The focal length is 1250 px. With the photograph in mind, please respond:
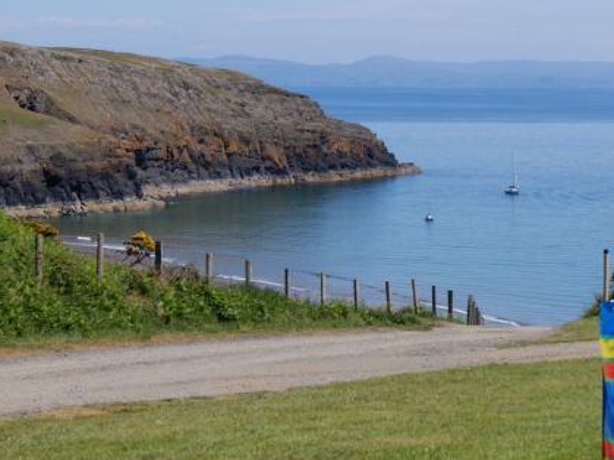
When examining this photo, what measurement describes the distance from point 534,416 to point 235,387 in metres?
6.79

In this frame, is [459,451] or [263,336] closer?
[459,451]

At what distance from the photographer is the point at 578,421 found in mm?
13997

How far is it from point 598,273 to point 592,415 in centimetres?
4789

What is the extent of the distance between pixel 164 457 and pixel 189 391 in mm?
7344

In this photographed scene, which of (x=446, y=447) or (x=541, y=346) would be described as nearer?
(x=446, y=447)

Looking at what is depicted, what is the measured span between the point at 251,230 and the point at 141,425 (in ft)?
203

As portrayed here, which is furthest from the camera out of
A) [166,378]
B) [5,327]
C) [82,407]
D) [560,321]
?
[560,321]

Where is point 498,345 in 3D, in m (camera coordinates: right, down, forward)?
(4.25, 2.54, 27.31)

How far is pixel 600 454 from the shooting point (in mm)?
11220

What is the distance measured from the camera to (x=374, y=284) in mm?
57115

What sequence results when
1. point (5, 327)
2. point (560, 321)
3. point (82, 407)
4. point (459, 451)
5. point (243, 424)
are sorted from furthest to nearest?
point (560, 321) → point (5, 327) → point (82, 407) → point (243, 424) → point (459, 451)

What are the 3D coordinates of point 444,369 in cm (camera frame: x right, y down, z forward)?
(247, 251, 2214)

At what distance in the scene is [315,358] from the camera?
2430 centimetres

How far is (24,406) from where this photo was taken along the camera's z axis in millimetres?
17885

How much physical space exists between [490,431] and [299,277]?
1712 inches

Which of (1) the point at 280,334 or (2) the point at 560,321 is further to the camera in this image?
(2) the point at 560,321

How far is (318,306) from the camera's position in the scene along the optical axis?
32217mm

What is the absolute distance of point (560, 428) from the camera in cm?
1338

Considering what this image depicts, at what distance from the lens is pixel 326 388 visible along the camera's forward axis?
19.3 metres

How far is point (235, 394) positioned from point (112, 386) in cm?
240

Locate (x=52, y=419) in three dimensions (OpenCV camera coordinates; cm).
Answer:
(-329, 246, 1617)

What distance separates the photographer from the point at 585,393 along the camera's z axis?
17.0 m
